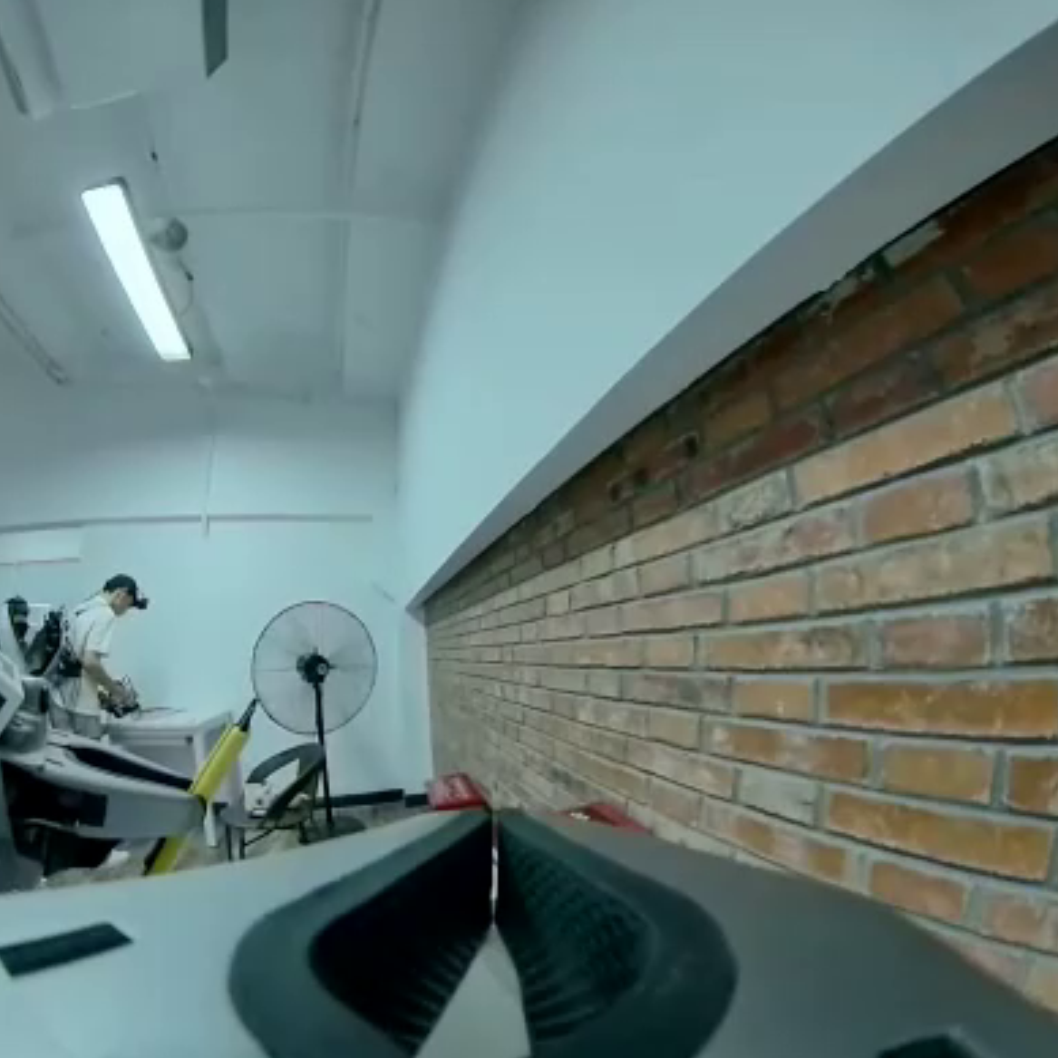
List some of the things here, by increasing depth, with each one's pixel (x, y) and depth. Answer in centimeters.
- red object: [452, 790]; 151.0 cm
- black pedestal fan: [314, 664]; 217.6 cm

